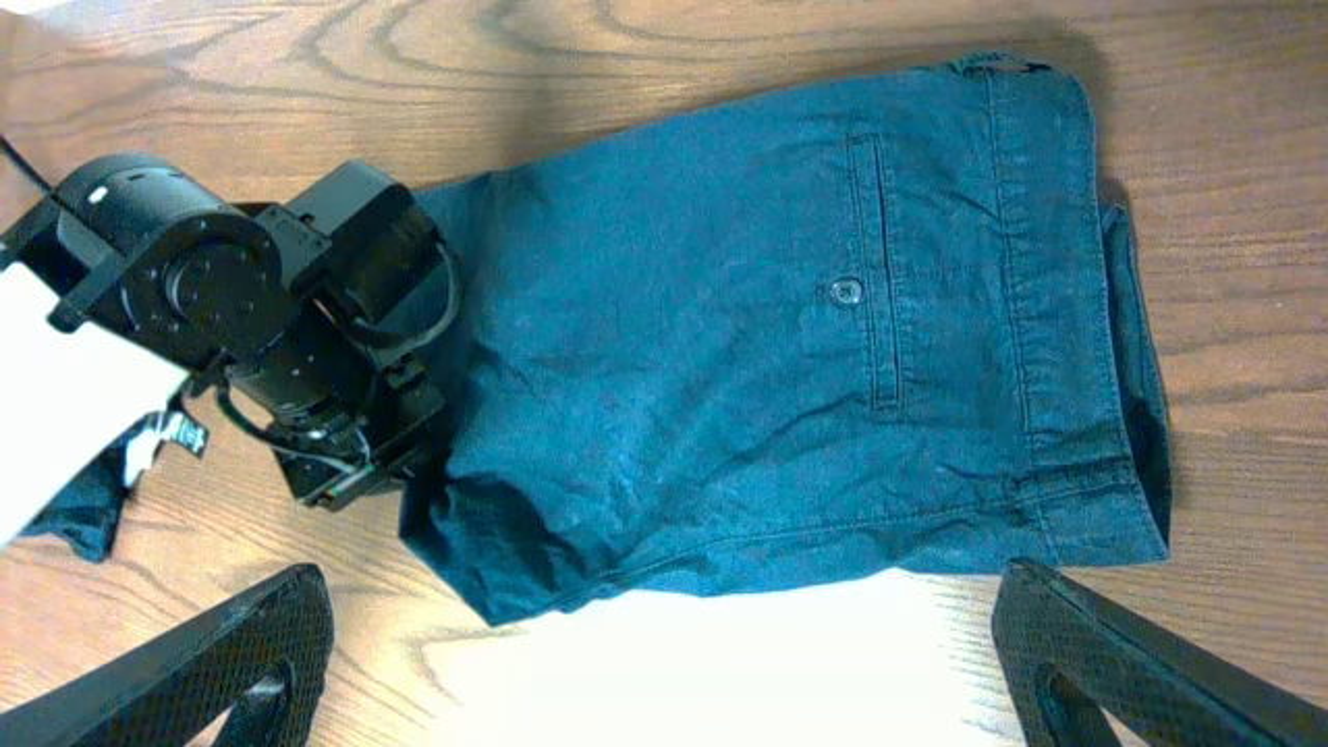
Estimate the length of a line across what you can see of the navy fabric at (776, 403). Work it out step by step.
Physical size ≈ 27.3 cm
Edges: (747, 100), (794, 585)
Size in the image = sqrt((794 - 747)^2 + (585 - 100)^2) = 487 px
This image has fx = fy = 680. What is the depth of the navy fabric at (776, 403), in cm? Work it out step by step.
Distance from the camera = focal length * physical size / size in the image = 680 * 27.3 / 487 = 38.1 cm
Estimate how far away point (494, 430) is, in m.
0.438
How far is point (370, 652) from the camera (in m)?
0.518
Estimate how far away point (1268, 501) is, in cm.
29.8
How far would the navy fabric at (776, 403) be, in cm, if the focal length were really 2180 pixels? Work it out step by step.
Distance from the camera = focal length * physical size / size in the image = 2180 * 27.3 / 487 = 122.2 cm
